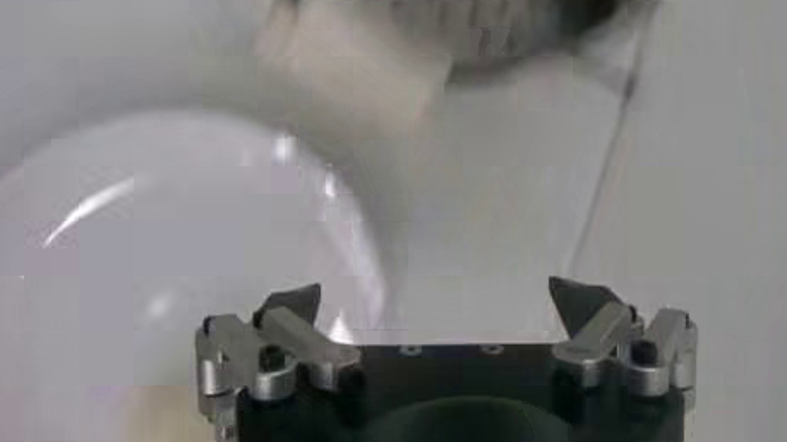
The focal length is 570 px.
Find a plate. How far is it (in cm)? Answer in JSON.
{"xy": [174, 215], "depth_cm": 41.5}
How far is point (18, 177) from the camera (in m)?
0.362
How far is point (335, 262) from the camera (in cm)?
46.0
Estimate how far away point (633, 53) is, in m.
0.615
